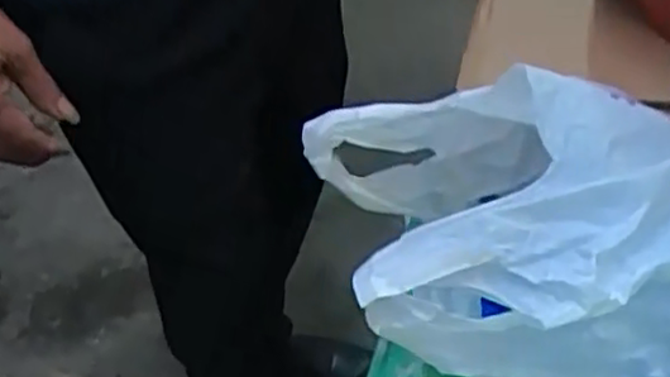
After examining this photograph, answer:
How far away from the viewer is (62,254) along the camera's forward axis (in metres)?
1.559

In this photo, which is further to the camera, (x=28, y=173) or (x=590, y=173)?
(x=28, y=173)

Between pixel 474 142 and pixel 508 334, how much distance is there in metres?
0.140

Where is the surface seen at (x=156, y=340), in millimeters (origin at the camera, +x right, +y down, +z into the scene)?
(-304, 260, 1401)

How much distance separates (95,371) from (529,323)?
3.803 ft

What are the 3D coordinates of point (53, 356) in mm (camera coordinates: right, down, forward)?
(-474, 283, 1397)

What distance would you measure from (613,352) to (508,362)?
51 millimetres

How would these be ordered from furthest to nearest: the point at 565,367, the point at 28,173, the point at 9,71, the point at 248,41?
the point at 28,173
the point at 248,41
the point at 9,71
the point at 565,367

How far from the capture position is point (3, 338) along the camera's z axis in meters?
1.441

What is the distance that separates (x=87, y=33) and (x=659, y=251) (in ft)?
1.653

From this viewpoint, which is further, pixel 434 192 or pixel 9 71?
pixel 9 71

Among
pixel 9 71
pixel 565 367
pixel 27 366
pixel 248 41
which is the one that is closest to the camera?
pixel 565 367

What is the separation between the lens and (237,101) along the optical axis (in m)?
0.745

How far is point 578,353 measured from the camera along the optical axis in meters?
0.372

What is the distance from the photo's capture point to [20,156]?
64.0 centimetres

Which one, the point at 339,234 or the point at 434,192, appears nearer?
the point at 434,192

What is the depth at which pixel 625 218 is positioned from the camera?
1.165 ft

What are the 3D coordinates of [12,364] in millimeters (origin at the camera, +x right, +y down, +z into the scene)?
(-543, 297, 1397)

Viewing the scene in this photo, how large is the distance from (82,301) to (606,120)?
125.8cm

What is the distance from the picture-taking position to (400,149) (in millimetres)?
443

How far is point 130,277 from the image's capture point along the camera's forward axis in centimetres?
155.6

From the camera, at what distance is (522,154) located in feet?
1.529
